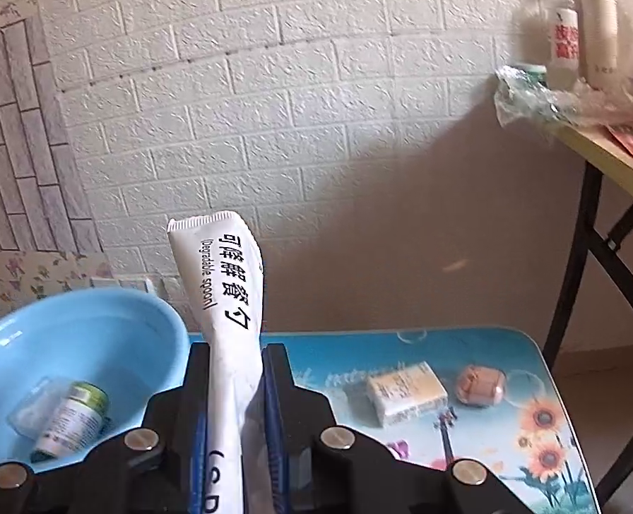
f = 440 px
The real-world distance between the point at (268, 466) and the small bottle located at (72, 417) is approximately 32 centimeters.
As far as I can tell, the point at (68, 235) is 94 centimeters from the camera.
The small bottle located at (72, 417) has a depth from the camera of 32 centimeters.
A string stretched from the point at (571, 481) to the point at (50, 210) would measure 111 centimeters.
A string stretched from the point at (104, 79) to the point at (68, 235) would measure 42 centimeters.
Relative to the camera, the point at (311, 148) sits at a depth of 80 centimeters.
The actual distance between the point at (95, 19) and the point at (311, 148) is close to 51 centimeters.
